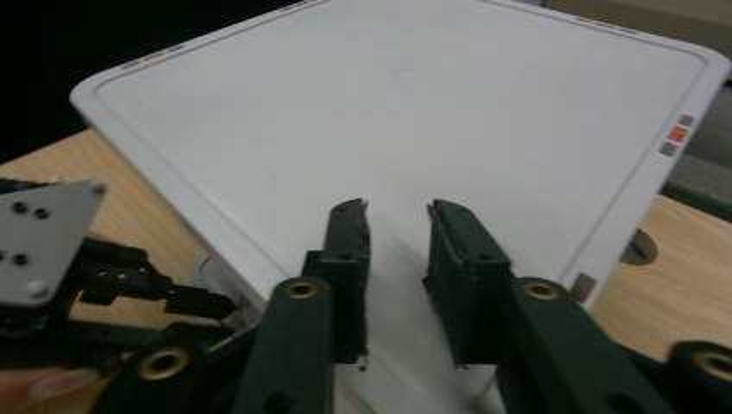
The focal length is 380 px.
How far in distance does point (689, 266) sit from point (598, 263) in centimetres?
28.6

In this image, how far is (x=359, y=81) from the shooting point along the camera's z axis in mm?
190

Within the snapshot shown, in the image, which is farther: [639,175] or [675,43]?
[675,43]

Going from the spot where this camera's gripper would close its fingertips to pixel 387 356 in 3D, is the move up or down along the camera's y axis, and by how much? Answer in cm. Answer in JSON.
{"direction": "down", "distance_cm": 2.6}

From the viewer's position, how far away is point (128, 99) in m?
0.183

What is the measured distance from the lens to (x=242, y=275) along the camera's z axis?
109 millimetres

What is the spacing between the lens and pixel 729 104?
4.923 feet

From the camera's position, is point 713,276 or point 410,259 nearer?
point 410,259

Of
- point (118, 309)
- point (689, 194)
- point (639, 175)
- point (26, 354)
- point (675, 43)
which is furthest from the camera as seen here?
point (689, 194)

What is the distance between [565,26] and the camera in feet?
0.756

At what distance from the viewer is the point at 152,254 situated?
1.076 feet

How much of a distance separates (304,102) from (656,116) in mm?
156

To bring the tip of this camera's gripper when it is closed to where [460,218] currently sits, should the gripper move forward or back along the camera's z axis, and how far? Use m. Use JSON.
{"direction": "back", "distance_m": 0.027}

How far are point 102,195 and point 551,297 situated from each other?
0.186 metres

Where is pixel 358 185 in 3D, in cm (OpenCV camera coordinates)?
(-0.3, -0.8, 13.7)

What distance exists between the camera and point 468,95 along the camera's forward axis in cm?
17.8

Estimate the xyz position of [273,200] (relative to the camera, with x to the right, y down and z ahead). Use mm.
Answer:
(-32, -2, 133)

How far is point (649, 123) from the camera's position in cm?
15.6

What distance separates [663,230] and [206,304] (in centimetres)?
38.3

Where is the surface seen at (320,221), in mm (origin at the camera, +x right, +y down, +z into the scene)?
(-15, 5, 126)

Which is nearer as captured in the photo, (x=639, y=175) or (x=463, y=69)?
(x=639, y=175)

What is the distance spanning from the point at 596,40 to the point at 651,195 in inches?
5.32

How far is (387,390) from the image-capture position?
0.252 feet

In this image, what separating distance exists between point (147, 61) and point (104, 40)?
563 millimetres

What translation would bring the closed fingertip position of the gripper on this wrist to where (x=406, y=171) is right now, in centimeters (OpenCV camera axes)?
(0.7, -2.0, 2.9)

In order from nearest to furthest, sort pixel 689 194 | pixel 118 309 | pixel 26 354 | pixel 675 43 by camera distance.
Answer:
pixel 26 354 → pixel 675 43 → pixel 118 309 → pixel 689 194

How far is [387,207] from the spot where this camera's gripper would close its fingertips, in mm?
18
